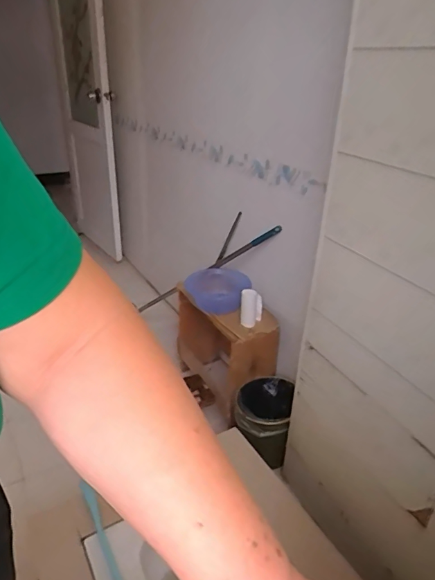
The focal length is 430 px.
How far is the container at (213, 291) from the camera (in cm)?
162.9
